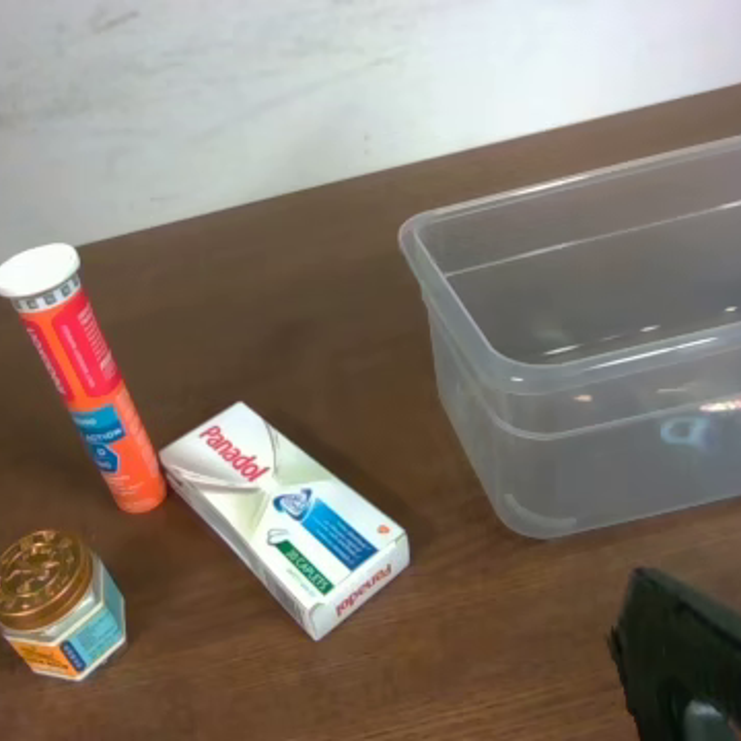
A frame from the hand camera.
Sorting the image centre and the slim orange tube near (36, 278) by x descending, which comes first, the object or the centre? The centre
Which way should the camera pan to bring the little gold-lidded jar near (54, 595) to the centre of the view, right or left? Left
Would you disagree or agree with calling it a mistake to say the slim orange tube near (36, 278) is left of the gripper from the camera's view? Disagree
